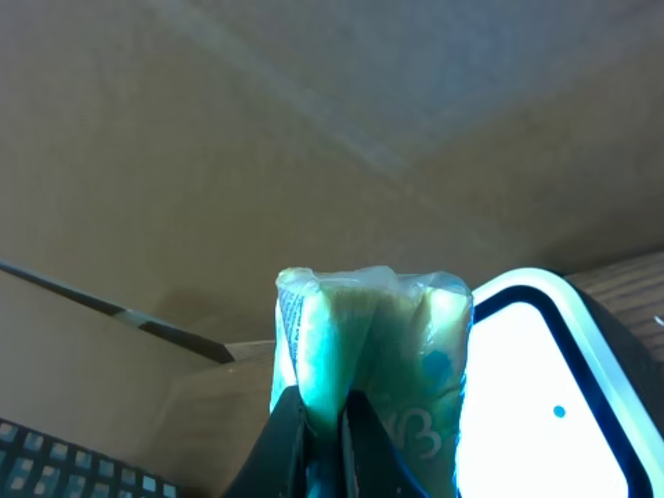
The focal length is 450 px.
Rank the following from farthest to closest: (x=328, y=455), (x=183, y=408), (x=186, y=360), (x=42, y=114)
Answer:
(x=186, y=360), (x=183, y=408), (x=42, y=114), (x=328, y=455)

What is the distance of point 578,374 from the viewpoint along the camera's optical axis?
0.15 m

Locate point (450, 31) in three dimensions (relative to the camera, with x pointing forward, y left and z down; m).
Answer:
(0.159, -0.042, -0.078)

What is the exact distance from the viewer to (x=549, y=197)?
0.22 m

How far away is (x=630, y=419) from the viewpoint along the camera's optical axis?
13.8 centimetres

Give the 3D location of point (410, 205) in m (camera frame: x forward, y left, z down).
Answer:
(0.253, -0.044, -0.025)

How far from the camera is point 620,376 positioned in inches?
5.65

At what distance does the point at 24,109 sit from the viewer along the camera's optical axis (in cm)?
28.4

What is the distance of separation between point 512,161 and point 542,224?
5.2 cm

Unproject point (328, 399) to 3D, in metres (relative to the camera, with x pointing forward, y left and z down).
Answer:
(0.085, 0.001, 0.028)

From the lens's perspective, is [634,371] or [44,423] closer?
[634,371]

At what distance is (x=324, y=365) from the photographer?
8.6 centimetres

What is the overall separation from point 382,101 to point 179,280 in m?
0.41

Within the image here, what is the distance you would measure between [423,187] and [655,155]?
0.10 m

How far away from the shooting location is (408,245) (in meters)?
0.29

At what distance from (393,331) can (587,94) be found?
0.438 ft

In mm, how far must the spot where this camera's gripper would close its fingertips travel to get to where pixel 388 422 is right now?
11

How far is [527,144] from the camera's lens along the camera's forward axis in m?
0.19

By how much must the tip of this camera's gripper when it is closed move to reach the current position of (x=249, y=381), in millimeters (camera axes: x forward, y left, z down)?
(476, 105, 133)

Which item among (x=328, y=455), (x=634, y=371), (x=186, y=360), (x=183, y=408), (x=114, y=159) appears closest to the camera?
(x=328, y=455)

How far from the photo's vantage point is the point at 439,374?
94mm

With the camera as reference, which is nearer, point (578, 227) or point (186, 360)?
point (578, 227)

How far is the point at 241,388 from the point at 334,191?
1.327 ft

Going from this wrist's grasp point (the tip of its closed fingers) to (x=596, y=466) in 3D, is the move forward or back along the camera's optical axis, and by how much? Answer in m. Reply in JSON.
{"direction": "forward", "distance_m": 0.046}

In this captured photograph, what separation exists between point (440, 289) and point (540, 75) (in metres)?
0.12

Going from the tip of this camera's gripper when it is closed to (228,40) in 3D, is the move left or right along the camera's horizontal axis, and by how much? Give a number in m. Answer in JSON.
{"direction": "left", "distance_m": 0.045}

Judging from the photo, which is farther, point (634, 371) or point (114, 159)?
point (114, 159)
